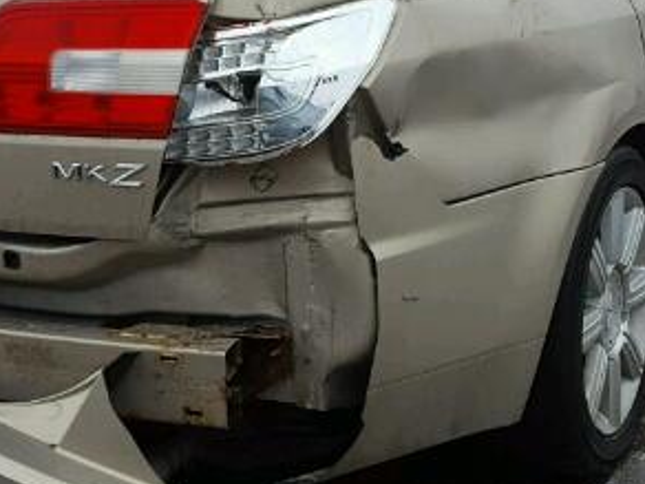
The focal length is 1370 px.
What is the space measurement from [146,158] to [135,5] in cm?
22

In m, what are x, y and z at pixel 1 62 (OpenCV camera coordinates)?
(-0.48, -0.27, 2.00)

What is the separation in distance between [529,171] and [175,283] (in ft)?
2.27

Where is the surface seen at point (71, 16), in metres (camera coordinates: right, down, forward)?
(-0.37, -0.33, 1.99)

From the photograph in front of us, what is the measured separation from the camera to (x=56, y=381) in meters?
2.09

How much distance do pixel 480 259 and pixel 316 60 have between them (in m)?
0.48

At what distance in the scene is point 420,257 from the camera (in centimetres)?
215

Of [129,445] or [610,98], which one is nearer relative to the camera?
[129,445]

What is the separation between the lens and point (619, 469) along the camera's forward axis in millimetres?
3016

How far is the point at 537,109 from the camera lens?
2.46 meters

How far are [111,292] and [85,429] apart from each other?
0.79 feet

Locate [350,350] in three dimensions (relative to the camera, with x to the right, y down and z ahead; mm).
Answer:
(41, 164, 2091)

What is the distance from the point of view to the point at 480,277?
2291mm

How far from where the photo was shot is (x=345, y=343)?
2084mm

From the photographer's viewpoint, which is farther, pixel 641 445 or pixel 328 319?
pixel 641 445

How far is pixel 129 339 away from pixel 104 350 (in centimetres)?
4

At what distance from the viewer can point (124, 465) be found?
199 centimetres

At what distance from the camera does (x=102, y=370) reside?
6.71 ft

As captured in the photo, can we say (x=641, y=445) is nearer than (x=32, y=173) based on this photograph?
No

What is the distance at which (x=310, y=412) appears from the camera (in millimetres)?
2164

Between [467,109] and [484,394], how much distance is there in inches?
19.8
